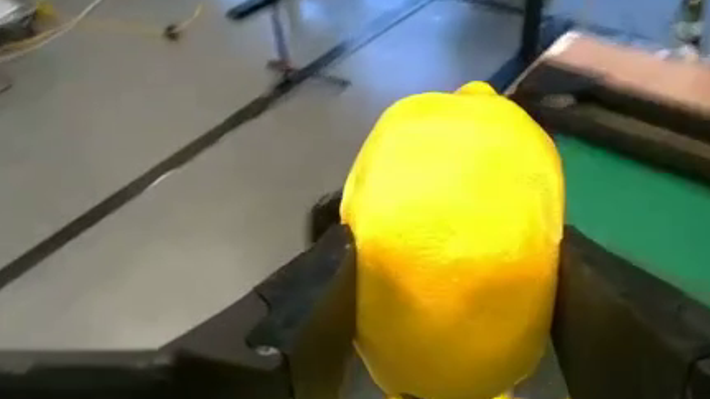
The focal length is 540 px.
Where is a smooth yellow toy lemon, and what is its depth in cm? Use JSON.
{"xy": [452, 208], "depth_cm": 9.4}
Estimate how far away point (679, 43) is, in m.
2.206
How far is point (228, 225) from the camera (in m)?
1.546
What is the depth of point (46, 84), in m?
2.175
